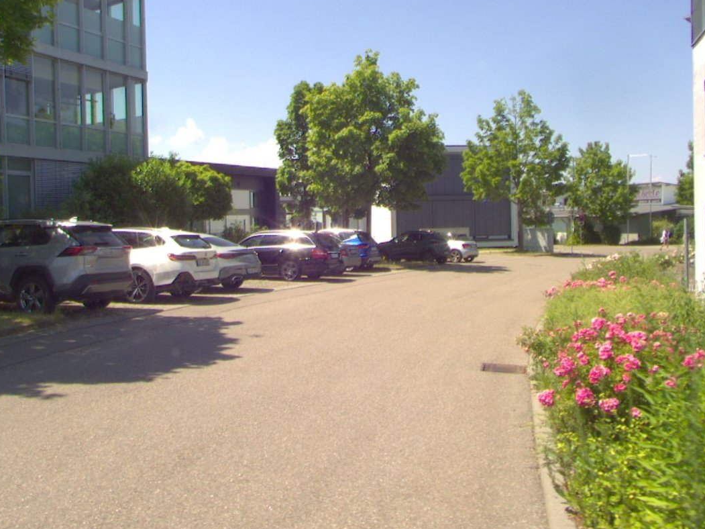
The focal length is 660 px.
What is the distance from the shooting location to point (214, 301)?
1431cm

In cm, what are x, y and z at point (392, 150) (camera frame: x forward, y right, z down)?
(2614, 154, -438)

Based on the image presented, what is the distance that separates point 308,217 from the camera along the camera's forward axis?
1288 inches

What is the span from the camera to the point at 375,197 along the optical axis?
2699 cm

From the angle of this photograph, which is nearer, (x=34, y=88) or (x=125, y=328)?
(x=125, y=328)

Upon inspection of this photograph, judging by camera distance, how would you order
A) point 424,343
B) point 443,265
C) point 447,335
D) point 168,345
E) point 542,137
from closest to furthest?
1. point 168,345
2. point 424,343
3. point 447,335
4. point 443,265
5. point 542,137

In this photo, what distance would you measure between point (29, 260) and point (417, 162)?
719 inches

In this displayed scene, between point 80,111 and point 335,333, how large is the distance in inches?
734

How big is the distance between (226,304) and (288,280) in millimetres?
6052

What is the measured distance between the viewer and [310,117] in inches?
1080

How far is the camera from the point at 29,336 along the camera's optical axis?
9192 mm

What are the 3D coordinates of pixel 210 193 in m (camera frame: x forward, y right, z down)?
(30.87, -6.79, -3.26)

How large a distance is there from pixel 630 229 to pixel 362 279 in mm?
47384

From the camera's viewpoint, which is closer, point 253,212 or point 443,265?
point 443,265

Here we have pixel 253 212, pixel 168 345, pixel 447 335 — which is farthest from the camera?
pixel 253 212

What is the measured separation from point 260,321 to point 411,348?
342cm

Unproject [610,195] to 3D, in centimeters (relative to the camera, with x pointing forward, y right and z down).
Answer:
(6499, 2466, -643)

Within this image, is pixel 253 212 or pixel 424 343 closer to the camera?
pixel 424 343

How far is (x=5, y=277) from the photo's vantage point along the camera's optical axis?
10932 mm

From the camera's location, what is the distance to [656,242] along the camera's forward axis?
6312 cm

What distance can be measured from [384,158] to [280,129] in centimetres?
820

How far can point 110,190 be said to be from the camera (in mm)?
21348

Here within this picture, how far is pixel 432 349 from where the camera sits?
30.7 feet
